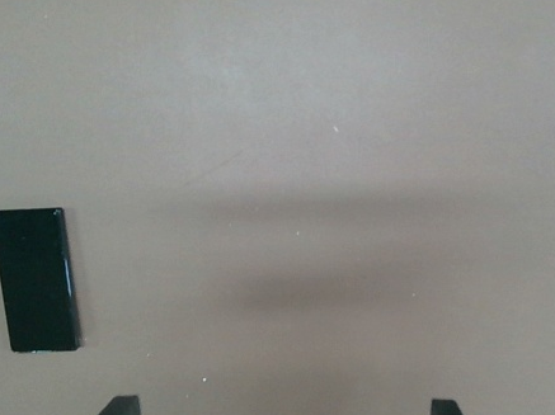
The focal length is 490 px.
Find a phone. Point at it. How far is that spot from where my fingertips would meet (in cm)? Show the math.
Where the fingertips would meet: pixel (290, 410), depth ≈ 16.4 cm
Phone: pixel (31, 241), depth ≈ 51.6 cm
Ahead = object depth − fingertip depth = 51.6 − 16.4 = 35.2 cm
Right of the fingertips ≈ -29.8 cm
Down from the fingertips ≈ -4.9 cm
Straight-line distance = √(ahead² + right² + down²) = √(35.2² + (-29.8)² + (-4.9)²) = 46.4 cm
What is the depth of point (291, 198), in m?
0.53
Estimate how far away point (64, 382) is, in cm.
55.3
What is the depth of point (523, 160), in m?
0.53
